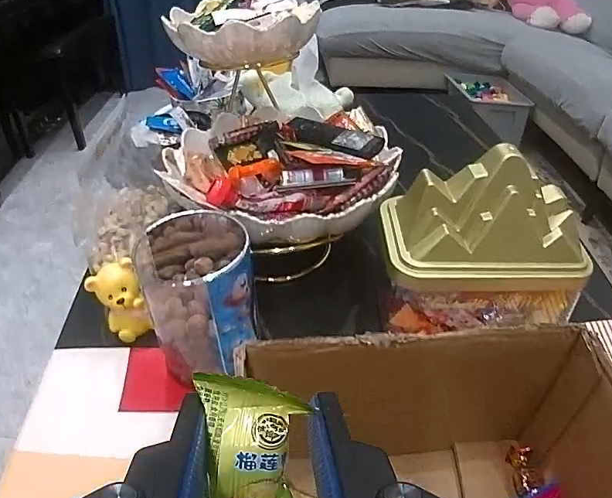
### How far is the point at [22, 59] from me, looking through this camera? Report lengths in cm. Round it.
151

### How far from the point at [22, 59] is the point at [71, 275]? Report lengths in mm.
996

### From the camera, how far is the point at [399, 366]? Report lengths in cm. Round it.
29

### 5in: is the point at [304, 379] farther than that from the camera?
Yes.

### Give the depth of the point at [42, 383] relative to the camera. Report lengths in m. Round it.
0.42

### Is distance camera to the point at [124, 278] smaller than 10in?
No.

